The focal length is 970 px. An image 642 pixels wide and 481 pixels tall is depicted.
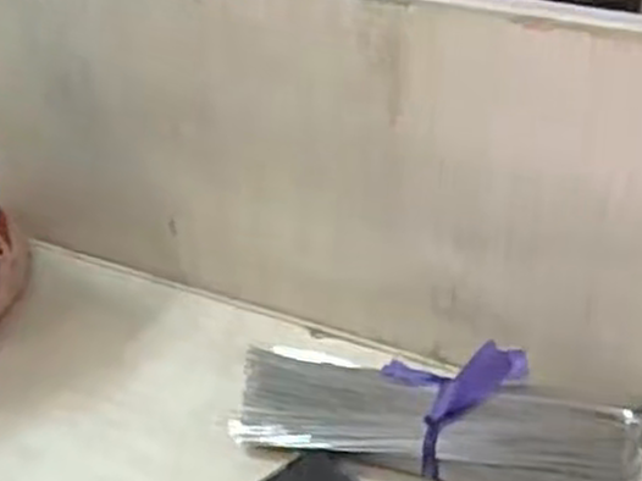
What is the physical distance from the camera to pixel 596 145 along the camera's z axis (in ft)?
1.78

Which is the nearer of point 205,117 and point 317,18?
point 317,18

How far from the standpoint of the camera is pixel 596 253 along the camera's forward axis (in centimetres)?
58.6

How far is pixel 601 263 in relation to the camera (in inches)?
23.11

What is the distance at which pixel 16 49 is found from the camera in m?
0.72

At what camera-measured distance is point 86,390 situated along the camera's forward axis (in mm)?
687

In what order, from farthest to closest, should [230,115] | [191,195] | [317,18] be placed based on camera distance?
1. [191,195]
2. [230,115]
3. [317,18]

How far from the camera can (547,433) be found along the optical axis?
0.56 m

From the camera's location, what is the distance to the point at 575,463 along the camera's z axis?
0.55 metres

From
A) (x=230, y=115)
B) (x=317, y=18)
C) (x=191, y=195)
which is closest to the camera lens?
(x=317, y=18)

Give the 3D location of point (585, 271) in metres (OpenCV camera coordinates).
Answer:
(0.165, 0.019, 0.595)

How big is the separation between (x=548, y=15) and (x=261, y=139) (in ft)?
0.74

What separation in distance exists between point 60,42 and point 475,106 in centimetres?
31.5

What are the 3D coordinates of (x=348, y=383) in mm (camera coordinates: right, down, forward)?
(18, 93, 623)

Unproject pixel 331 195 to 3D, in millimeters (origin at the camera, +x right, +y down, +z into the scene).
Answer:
(8, -30, 662)

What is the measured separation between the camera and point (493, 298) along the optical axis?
634 mm

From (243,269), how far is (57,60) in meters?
0.20

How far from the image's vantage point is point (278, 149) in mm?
660

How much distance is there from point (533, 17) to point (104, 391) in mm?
387

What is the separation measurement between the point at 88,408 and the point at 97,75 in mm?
235

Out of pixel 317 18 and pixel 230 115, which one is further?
pixel 230 115

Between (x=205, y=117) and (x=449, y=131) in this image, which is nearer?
(x=449, y=131)

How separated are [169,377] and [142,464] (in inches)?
3.16
